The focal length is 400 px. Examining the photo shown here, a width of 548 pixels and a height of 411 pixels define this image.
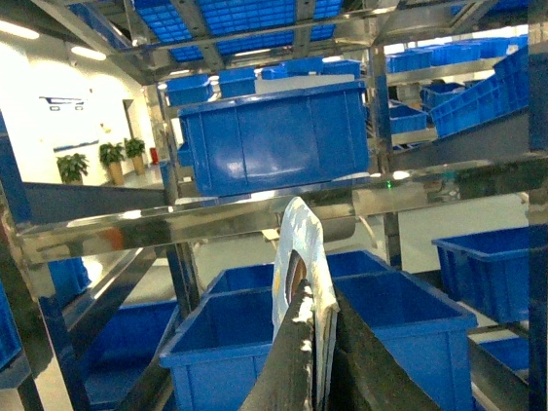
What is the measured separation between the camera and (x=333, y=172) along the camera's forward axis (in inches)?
28.33

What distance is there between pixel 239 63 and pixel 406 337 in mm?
825

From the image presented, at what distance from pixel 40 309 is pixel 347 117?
55.9 cm

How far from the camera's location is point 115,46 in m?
0.852

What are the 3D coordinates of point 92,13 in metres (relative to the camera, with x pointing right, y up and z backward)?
(-0.341, 0.364, -0.739)

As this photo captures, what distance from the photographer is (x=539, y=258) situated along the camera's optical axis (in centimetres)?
46.5

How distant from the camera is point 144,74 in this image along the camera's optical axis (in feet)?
3.491

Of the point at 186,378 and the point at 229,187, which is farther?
the point at 229,187

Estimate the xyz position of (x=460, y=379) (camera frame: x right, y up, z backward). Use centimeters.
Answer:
(27.6, -25.7, -56.9)

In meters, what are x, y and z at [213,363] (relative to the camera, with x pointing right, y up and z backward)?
(-0.088, -0.234, -0.579)

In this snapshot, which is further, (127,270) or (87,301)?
(127,270)

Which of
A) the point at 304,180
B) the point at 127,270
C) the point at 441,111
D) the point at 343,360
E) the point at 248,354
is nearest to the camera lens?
the point at 343,360

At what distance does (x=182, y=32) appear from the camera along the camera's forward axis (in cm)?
89.0

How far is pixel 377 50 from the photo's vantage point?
108.0cm

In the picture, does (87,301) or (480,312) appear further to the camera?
(480,312)

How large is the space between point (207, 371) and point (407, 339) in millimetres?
297

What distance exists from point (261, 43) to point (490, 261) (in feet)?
2.544

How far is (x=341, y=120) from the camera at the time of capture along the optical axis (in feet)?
2.335

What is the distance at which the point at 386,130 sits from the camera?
1.121 meters

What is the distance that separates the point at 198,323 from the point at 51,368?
1.001ft

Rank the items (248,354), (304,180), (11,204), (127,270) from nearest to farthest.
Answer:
1. (11,204)
2. (248,354)
3. (304,180)
4. (127,270)

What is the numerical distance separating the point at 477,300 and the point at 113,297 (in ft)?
2.918

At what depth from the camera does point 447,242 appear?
1155mm
